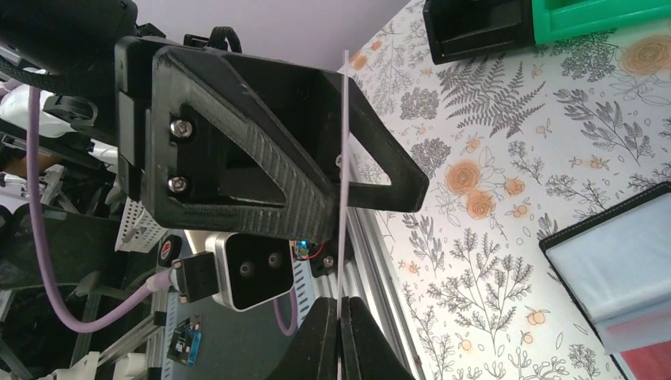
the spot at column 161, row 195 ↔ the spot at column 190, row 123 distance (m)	0.03
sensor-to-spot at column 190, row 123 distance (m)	0.12
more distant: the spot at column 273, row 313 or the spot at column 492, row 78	spot at column 273, row 313
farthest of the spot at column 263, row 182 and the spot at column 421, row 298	spot at column 421, row 298
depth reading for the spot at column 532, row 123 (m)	0.35
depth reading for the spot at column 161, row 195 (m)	0.12
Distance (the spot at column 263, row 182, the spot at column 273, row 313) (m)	0.40
